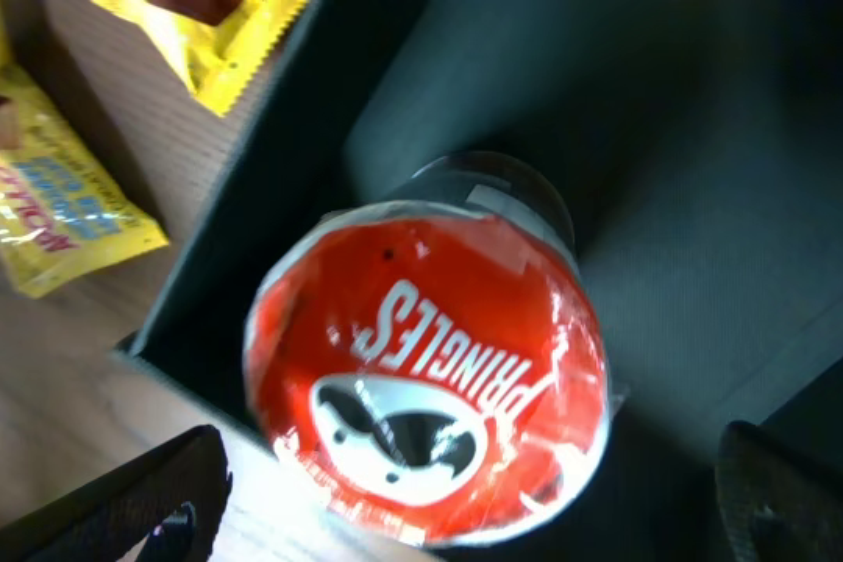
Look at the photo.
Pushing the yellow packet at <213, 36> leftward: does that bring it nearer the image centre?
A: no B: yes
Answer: A
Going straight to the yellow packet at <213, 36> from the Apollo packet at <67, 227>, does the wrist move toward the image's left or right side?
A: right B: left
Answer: A
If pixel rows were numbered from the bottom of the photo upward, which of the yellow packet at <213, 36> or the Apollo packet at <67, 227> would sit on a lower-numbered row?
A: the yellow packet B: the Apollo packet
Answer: B
